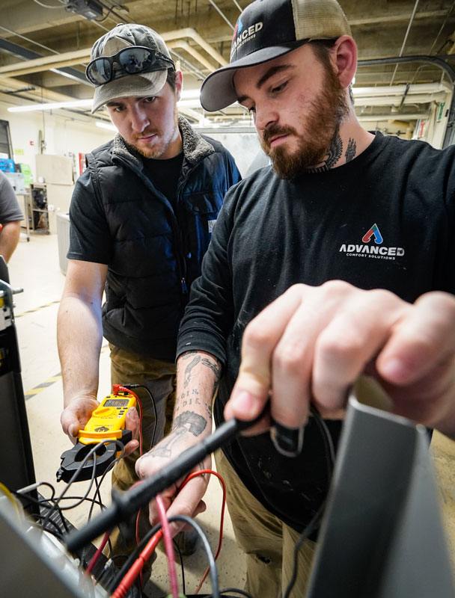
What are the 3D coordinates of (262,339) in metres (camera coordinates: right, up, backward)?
(0.03, -0.04, -0.30)

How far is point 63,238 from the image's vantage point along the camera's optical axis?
445 cm

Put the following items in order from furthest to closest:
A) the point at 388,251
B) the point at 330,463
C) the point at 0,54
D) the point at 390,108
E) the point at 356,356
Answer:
the point at 390,108 → the point at 0,54 → the point at 388,251 → the point at 330,463 → the point at 356,356

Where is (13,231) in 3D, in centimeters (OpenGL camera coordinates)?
(-148, 47, -224)

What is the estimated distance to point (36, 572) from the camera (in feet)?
0.70

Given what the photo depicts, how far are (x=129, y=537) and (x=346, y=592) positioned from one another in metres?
1.39

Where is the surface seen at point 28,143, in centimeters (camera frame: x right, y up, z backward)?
(-516, 404, -836)

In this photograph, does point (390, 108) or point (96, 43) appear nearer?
point (96, 43)

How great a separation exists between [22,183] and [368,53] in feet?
21.8

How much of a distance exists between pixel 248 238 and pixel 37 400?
6.87ft

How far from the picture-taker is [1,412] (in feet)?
2.96

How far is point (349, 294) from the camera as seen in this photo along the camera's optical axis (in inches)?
11.6

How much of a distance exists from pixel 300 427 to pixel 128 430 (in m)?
0.55

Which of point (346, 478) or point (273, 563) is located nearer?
point (346, 478)

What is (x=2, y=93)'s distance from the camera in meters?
7.38

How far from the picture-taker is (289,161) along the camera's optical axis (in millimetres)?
754

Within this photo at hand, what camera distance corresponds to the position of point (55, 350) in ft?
9.23

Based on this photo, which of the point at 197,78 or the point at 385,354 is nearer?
the point at 385,354

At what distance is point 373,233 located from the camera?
646 millimetres

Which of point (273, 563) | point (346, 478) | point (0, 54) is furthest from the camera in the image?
point (0, 54)

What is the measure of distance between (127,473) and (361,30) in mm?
5264

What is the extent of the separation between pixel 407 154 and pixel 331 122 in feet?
0.59

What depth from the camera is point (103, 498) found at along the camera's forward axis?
5.14ft
